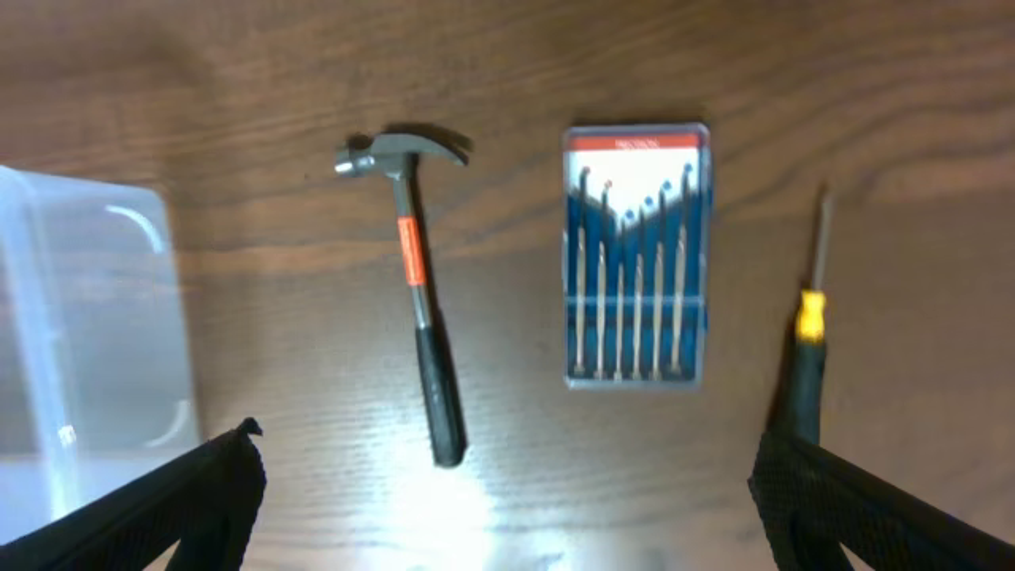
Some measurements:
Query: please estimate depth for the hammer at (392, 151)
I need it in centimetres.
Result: roughly 26.0 cm
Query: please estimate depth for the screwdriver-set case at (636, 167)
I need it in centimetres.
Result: roughly 26.0 cm
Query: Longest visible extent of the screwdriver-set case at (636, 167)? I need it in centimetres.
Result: roughly 13.3 cm
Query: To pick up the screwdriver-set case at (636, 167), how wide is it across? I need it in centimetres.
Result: roughly 7.1 cm
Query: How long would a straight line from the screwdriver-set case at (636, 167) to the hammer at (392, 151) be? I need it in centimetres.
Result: roughly 12.4 cm
